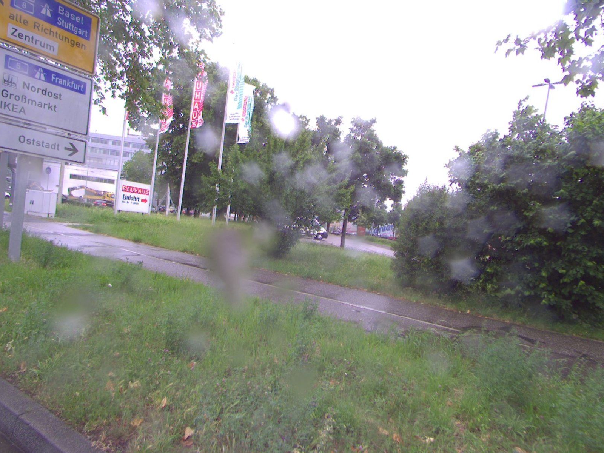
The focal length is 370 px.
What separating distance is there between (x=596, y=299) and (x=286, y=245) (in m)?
8.85

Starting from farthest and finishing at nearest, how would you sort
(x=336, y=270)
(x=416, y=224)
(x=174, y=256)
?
1. (x=174, y=256)
2. (x=336, y=270)
3. (x=416, y=224)

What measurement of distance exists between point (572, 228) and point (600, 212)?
598 millimetres

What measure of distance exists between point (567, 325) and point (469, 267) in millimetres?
2329

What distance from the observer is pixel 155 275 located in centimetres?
758

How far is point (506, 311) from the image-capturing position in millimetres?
8401

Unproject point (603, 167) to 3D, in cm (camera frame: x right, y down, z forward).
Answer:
(545, -103, 670)

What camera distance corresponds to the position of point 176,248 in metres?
13.4

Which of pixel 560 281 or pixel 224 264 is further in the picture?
pixel 224 264

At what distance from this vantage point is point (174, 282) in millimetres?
7252

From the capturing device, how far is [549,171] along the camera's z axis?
7.93 meters

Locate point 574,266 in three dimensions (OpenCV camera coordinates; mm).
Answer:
(5498, 771, 7436)

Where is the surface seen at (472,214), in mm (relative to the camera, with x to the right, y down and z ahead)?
(4177, -291, 9094)

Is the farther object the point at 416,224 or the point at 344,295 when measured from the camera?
the point at 416,224

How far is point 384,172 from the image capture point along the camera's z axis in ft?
61.3

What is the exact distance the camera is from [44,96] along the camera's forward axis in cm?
703

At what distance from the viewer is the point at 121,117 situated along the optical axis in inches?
306

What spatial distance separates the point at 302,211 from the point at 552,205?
741 cm

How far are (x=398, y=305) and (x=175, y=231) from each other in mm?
11862

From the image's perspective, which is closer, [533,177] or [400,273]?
[533,177]

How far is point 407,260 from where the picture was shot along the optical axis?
398 inches

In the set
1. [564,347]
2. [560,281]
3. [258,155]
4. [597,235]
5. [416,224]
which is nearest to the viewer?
[564,347]

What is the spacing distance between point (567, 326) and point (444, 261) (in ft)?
9.18
